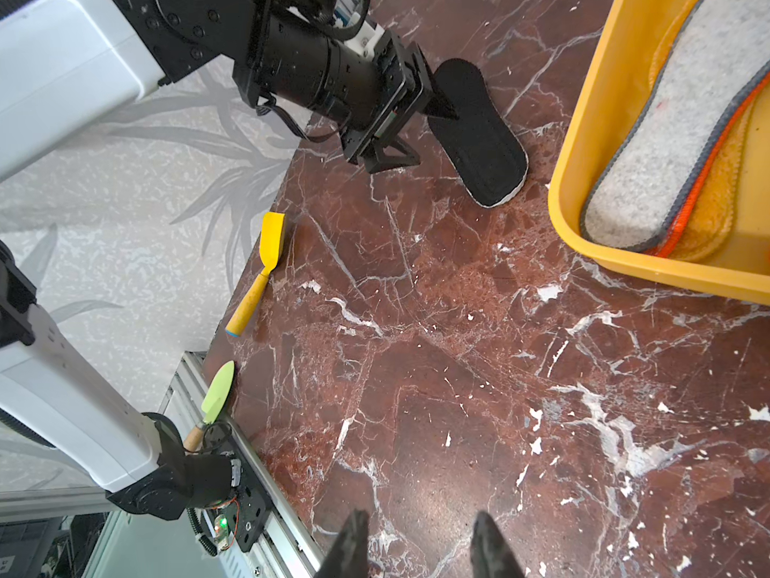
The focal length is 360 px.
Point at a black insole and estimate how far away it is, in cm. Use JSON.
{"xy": [486, 153], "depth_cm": 39.0}
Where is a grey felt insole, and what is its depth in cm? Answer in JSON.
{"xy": [740, 32], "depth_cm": 25.3}
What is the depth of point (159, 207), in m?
0.625
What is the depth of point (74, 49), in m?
0.211
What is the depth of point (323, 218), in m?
0.558
